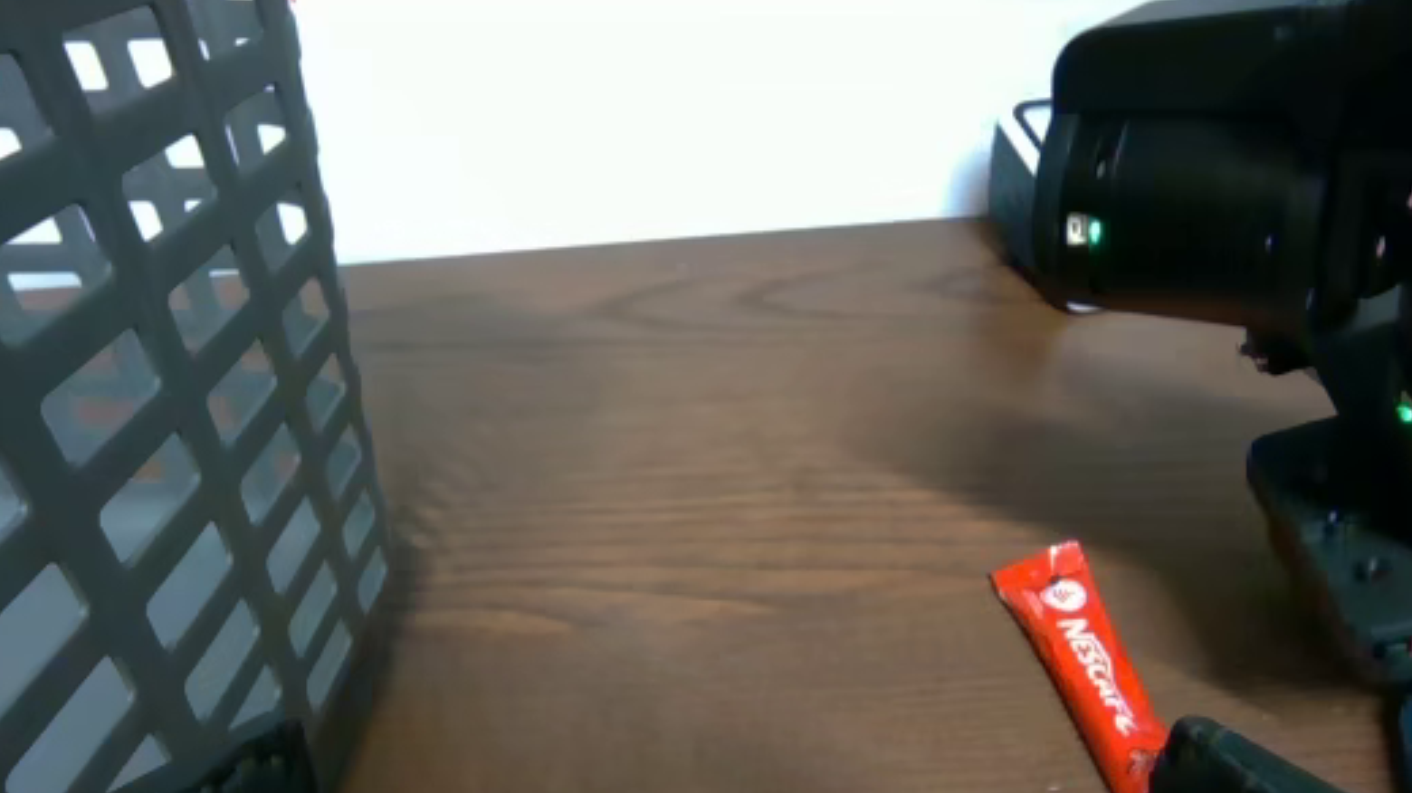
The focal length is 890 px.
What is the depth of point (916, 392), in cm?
43.8
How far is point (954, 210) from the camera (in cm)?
60.6
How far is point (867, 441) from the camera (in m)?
0.408
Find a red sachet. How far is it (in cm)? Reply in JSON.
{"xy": [1087, 674], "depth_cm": 28.5}
